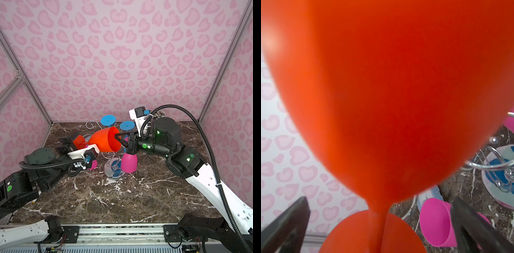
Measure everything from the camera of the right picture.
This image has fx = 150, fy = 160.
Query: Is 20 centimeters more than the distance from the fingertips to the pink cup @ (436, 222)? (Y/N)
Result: N
